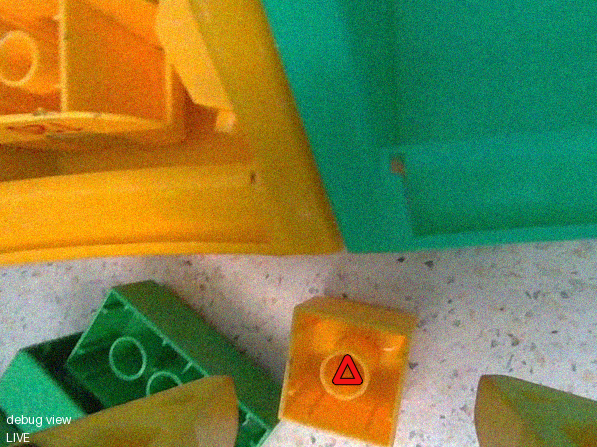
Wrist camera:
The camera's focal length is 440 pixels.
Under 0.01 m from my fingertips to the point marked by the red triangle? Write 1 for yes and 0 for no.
0
